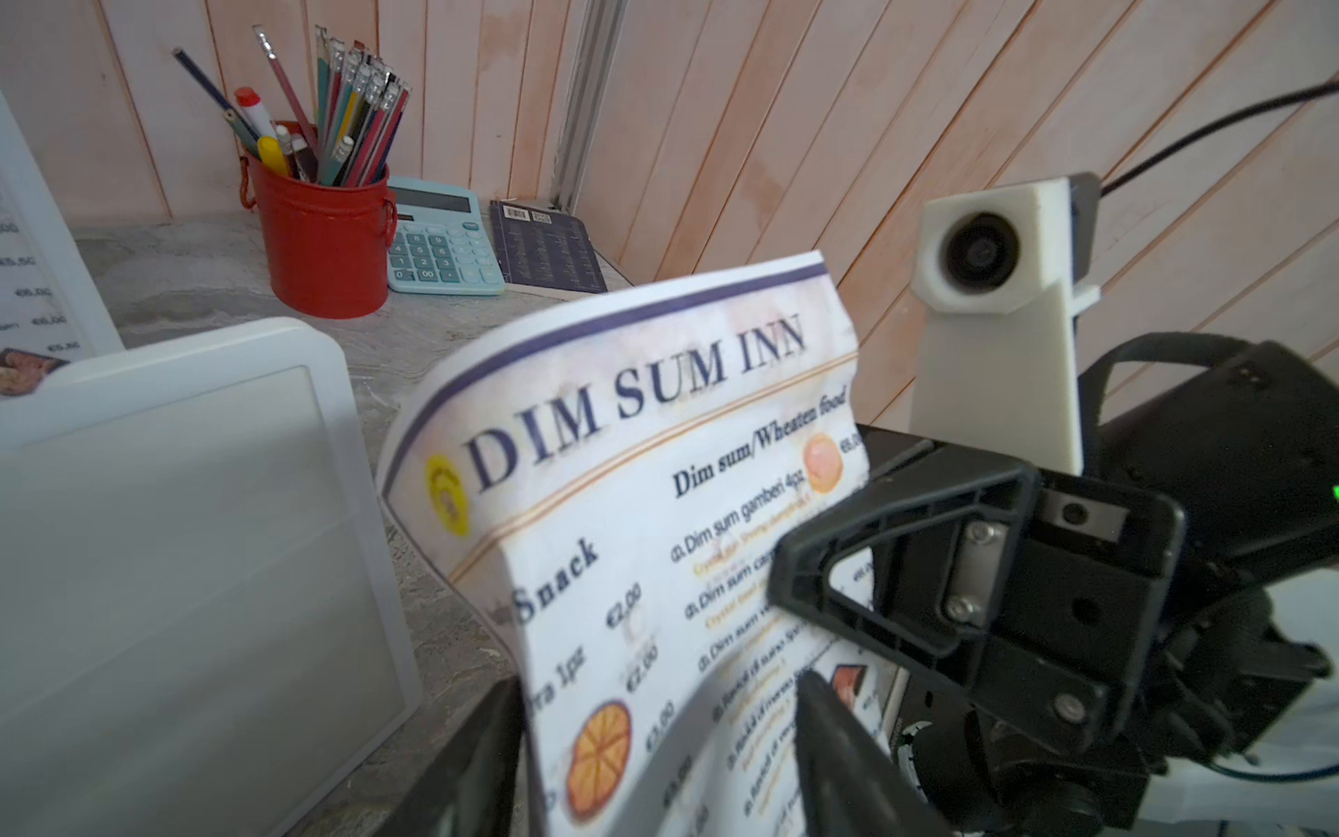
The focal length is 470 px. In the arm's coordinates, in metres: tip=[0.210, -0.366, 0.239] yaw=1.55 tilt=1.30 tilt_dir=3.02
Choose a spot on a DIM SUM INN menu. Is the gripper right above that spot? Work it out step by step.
DIM SUM INN menu: pixel (607, 457)
Where the gripper would land: (658, 693)
Error right in the image ≈ -0.023 m
Error up in the image ≈ 0.022 m
Image right, in the arm's axes = (cos(yaw), sin(yaw)) = (cos(1.55), sin(1.55)) = (0.021, 1.000)
Image up, in the arm's axes = (-sin(yaw), cos(yaw)) = (-1.000, 0.021)
Move = error right × image right + error up × image up = -0.023 × (0.021, 1.000) + 0.022 × (-1.000, 0.021) = (-0.022, -0.023) m
Target = tip + move = (0.210, -0.366) + (-0.022, -0.023) = (0.188, -0.389) m
Length of the move = √((-0.022)² + (-0.023)²) = 0.032 m
Lined up (within 0.02 m)? 0.032 ≥ 0.02, so no
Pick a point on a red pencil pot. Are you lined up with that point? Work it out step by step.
Red pencil pot: pixel (328, 228)
Where the gripper would land: (658, 693)
Error right in the image ≈ -0.225 m
Error up in the image ≈ 0.331 m
Image right, in the arm's axes = (cos(yaw), sin(yaw)) = (cos(1.55), sin(1.55)) = (0.021, 1.000)
Image up, in the arm's axes = (-sin(yaw), cos(yaw)) = (-1.000, 0.021)
Move = error right × image right + error up × image up = -0.225 × (0.021, 1.000) + 0.331 × (-1.000, 0.021) = (-0.336, -0.218) m
Target = tip + move = (0.210, -0.366) + (-0.336, -0.218) = (-0.126, -0.584) m
Length of the move = √((-0.336)² + (-0.218)²) = 0.401 m
Lined up (within 0.02 m)? 0.401 ≥ 0.02, so no
